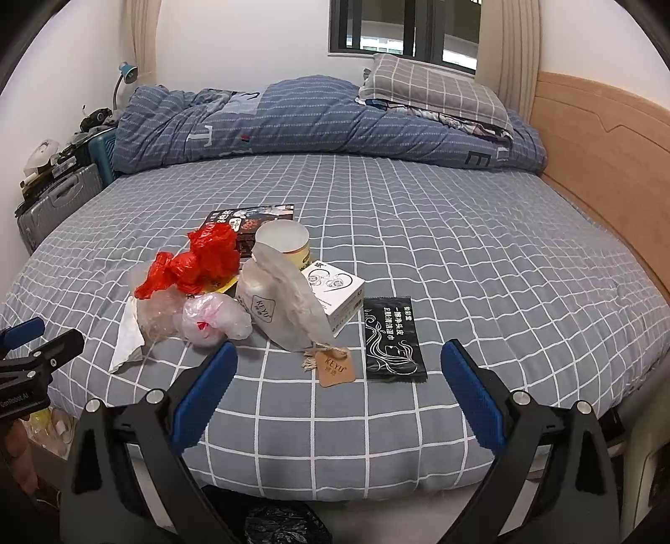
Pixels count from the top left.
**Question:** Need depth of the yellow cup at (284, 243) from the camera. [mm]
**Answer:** 292 millimetres

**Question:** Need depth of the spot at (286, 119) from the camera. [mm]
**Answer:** 783 millimetres

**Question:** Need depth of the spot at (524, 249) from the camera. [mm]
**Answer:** 421 millimetres

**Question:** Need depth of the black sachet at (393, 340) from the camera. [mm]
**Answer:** 270 millimetres

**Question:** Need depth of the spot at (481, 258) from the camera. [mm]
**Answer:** 399 millimetres

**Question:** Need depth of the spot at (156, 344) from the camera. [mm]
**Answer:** 241 millimetres

